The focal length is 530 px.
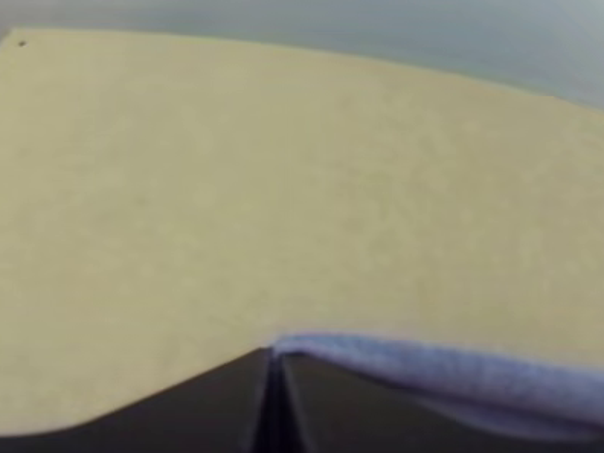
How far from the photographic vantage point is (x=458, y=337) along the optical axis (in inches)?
10.65

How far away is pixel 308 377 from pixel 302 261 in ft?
0.695

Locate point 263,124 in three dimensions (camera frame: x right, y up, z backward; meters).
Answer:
(-0.027, 0.072, -0.363)

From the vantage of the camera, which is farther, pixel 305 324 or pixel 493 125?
pixel 493 125

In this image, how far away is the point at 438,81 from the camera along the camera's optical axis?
1.434ft

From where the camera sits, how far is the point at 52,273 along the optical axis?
0.260 m

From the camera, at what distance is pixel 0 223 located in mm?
275

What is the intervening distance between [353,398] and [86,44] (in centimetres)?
43.0

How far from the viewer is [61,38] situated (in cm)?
41.3

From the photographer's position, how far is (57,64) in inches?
15.16

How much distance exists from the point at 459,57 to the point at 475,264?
1.095ft

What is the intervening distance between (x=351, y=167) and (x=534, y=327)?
0.156m

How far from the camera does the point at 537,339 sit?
0.904 ft

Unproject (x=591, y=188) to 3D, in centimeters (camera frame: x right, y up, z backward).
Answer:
(23.1, 3.0, -37.4)

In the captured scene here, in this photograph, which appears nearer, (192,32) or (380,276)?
(380,276)

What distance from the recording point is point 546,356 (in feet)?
0.881

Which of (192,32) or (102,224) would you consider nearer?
(102,224)

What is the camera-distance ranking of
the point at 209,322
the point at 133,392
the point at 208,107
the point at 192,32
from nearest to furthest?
1. the point at 133,392
2. the point at 209,322
3. the point at 208,107
4. the point at 192,32

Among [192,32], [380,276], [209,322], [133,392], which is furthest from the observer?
[192,32]

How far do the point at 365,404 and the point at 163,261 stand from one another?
226 mm

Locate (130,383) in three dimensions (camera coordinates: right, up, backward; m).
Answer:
(-0.079, -0.073, -0.228)

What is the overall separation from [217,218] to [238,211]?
14 mm

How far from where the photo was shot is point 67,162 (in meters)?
0.315
